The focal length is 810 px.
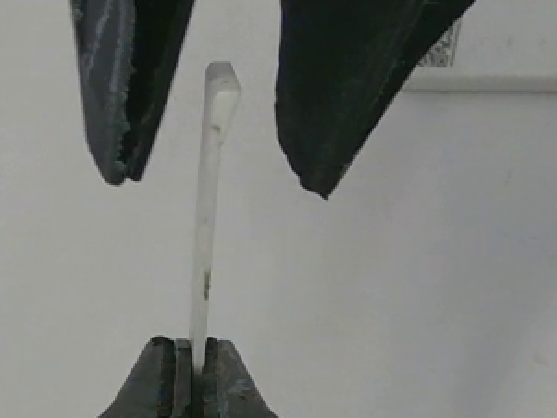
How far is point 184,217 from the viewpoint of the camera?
0.467m

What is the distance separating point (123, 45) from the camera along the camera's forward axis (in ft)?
0.383

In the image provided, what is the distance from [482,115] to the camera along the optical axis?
395mm

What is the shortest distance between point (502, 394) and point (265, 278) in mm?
136

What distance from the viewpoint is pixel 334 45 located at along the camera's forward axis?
0.456ft

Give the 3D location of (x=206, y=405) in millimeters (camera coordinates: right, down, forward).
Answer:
(-10, 27, 108)

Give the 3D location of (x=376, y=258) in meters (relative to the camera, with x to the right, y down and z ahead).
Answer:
(0.047, 0.025, 0.402)

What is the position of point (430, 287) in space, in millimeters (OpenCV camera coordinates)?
(70, 38, 385)

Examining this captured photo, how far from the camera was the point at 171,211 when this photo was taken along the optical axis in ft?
1.553

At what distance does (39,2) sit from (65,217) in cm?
17.1

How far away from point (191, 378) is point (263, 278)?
0.311m

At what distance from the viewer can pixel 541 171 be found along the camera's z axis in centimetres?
37.4

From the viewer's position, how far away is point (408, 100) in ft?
1.365

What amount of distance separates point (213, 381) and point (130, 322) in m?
0.364

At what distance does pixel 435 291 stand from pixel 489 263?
0.091 ft

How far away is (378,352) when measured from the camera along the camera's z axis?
0.390 m

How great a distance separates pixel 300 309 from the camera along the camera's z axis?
1.363ft
